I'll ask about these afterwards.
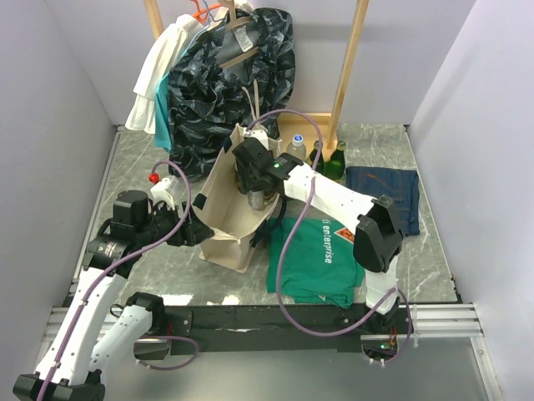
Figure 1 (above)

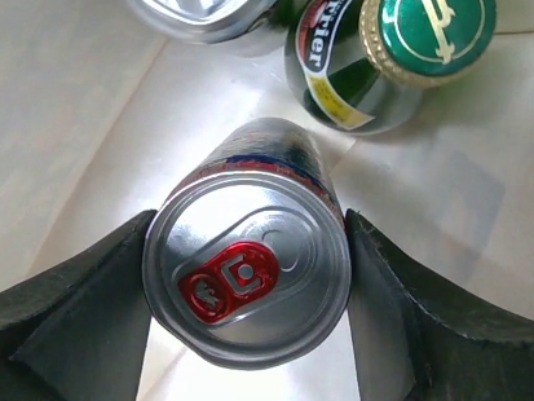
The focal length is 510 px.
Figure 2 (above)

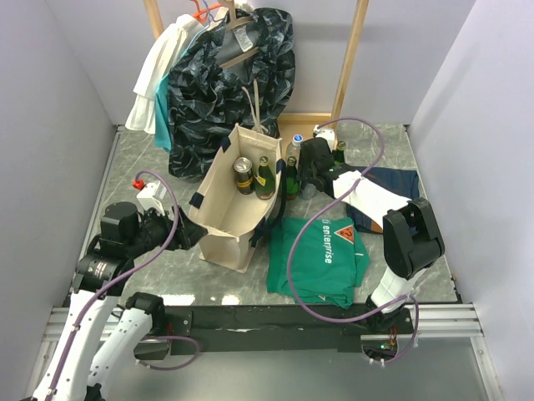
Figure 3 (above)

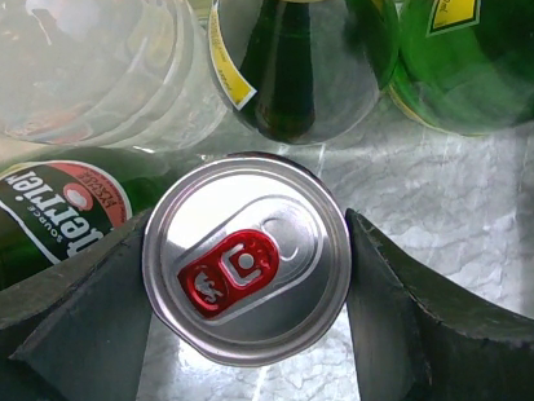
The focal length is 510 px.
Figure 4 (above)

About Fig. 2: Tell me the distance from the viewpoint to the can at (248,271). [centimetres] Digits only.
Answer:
12.4
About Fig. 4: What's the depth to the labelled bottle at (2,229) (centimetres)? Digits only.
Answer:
11.9
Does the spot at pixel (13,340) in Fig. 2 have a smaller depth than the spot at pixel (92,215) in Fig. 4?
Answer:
Yes.
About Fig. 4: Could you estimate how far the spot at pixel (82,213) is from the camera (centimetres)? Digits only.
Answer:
14.1
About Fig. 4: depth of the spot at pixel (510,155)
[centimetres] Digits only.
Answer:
24.9
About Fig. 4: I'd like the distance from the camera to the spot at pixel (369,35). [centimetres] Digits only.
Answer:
12.8
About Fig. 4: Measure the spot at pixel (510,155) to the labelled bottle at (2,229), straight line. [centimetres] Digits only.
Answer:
22.5
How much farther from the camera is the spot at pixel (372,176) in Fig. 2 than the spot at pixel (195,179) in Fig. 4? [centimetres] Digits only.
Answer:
13.5
